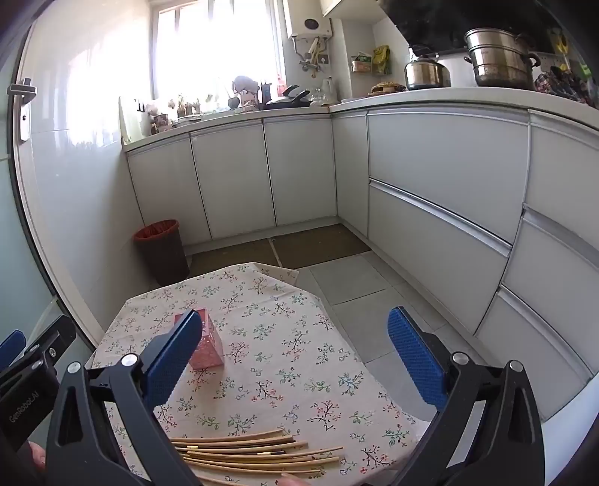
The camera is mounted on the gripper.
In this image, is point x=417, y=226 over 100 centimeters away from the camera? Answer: no
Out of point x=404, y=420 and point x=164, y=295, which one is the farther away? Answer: point x=164, y=295
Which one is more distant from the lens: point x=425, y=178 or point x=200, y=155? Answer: point x=200, y=155
